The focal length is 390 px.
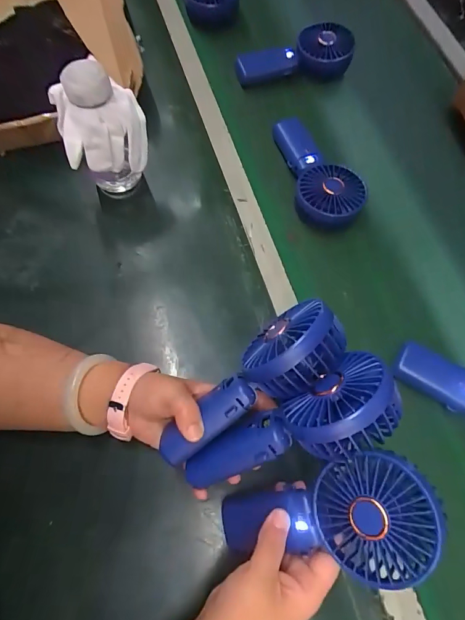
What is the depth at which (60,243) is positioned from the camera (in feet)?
1.572

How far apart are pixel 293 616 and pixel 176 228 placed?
405 mm

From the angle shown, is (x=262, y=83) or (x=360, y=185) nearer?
(x=360, y=185)

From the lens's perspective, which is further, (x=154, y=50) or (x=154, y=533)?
(x=154, y=50)

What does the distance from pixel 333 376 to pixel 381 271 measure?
19.60 inches

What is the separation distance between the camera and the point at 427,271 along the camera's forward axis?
0.701 metres

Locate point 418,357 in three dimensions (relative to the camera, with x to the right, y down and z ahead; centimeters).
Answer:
(20.6, 5.2, 42.7)

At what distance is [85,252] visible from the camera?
48.4cm

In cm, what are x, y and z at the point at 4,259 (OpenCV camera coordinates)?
(-27.0, -6.0, 45.6)

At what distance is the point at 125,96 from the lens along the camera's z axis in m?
0.396

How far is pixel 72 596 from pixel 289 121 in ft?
1.971

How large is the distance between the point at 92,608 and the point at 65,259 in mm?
369

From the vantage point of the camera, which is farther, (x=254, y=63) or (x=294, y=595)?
(x=254, y=63)

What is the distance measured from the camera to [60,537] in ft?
1.212

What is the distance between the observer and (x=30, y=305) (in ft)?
1.471

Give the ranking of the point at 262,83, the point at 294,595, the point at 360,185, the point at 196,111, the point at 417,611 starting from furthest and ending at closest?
the point at 262,83 → the point at 196,111 → the point at 360,185 → the point at 417,611 → the point at 294,595

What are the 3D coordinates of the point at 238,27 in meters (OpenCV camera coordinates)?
(0.009, -0.418, 0.573)

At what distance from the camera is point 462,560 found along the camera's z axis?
16.70 inches

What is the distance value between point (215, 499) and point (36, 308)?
0.959 ft

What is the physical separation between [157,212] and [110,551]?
380 mm

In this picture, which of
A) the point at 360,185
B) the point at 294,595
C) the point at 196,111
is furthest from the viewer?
the point at 196,111

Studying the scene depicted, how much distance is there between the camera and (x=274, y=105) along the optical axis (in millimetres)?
660

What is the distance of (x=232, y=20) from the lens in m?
0.568
